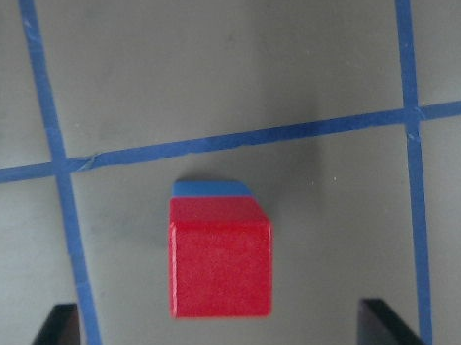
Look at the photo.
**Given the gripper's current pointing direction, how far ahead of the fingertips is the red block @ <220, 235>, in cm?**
Around 5.2cm

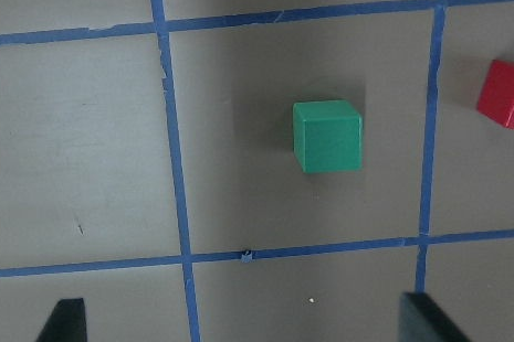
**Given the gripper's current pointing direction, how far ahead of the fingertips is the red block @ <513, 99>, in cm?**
Around 27.2cm

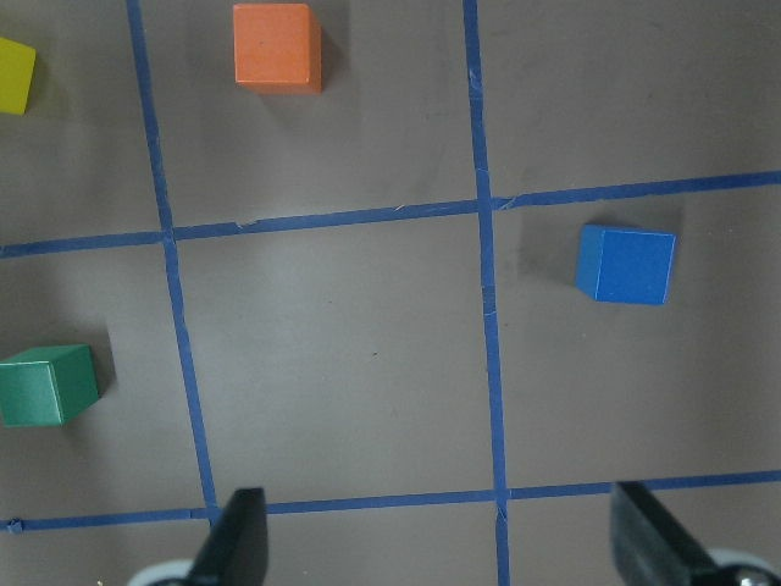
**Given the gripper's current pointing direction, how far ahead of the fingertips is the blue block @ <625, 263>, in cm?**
Around 22.8cm

